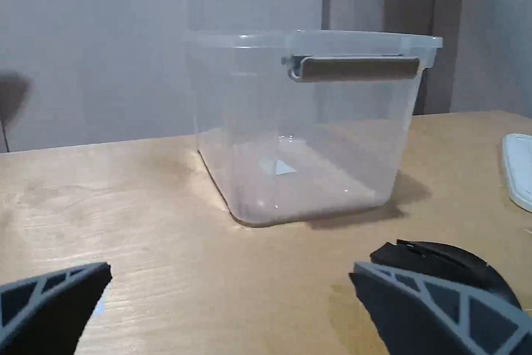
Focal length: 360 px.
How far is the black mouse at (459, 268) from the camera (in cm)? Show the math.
Actual size ≈ 8.2 cm
Endpoints: (383, 245), (507, 284)
Apparent size = √((507 - 383)² + (284 - 245)²) = 130 px
Depth = focal length × actual size / apparent size = 360 × 8.2 / 130 = 22.7 cm
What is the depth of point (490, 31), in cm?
174.9
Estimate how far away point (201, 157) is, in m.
0.49
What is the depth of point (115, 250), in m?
0.29
